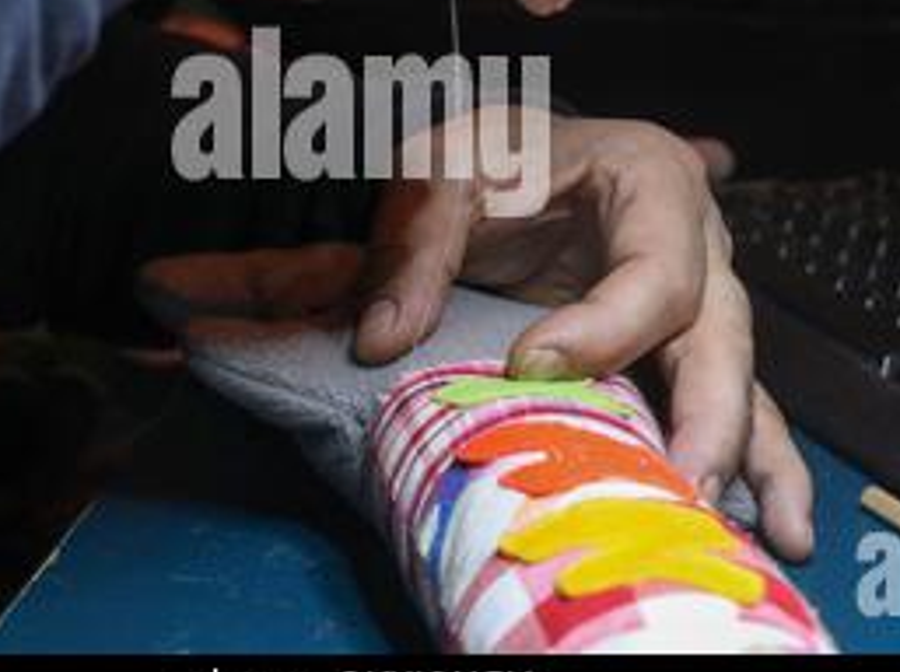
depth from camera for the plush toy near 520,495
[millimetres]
774
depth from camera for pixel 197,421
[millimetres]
971
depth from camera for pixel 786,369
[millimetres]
992
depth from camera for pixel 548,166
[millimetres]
1005
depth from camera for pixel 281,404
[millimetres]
910
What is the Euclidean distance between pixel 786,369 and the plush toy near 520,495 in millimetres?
248
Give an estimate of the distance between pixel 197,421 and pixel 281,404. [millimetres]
70
